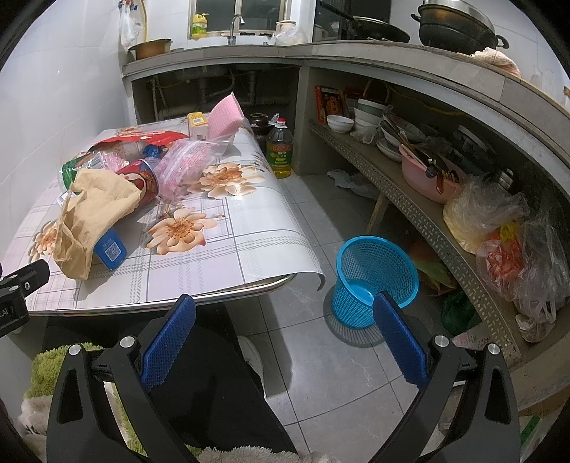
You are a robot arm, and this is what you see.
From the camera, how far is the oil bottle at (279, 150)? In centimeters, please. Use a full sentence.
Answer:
The camera's distance to the oil bottle at (279, 150) comes out to 113.8 centimeters.
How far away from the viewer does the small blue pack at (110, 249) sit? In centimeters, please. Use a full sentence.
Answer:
The z-distance from the camera to the small blue pack at (110, 249) is 17.8 centimeters.
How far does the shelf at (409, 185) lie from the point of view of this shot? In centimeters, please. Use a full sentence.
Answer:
The camera's distance to the shelf at (409, 185) comes out to 59.6 centimeters.
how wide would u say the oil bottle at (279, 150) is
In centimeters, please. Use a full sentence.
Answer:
Measured across, the oil bottle at (279, 150) comes to 14.9 centimeters.
